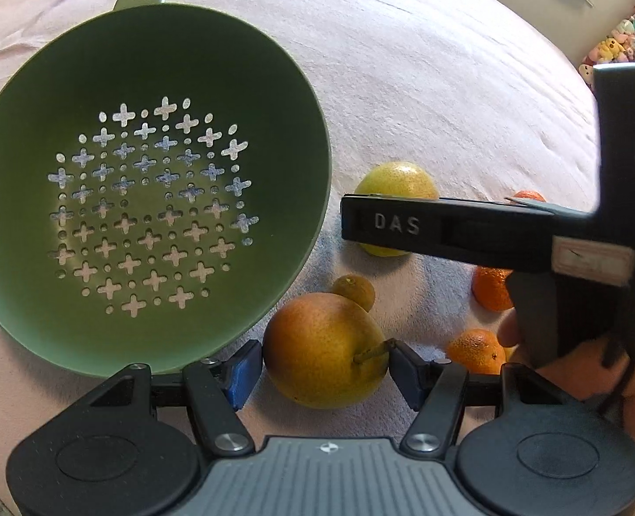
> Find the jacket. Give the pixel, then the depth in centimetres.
not in the image
